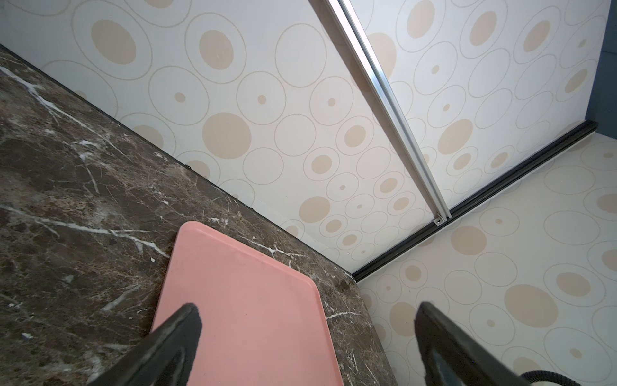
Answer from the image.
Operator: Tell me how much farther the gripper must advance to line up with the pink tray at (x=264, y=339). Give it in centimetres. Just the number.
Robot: 16
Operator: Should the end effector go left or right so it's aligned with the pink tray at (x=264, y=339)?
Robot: left
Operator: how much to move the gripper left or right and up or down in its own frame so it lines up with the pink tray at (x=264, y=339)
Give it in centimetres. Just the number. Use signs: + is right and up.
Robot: (-7, -28)
